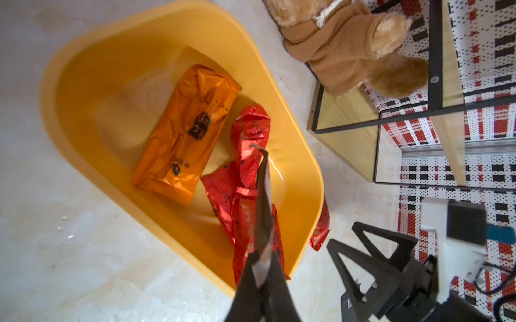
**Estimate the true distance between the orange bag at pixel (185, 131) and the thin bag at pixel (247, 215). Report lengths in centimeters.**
10.0 centimeters

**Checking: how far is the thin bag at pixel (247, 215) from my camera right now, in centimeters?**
18.0 centimeters

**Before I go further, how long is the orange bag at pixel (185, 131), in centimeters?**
12.4 centimeters

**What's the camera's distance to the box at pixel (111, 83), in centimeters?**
14.7 centimeters

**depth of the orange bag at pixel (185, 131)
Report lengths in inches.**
7.1 inches

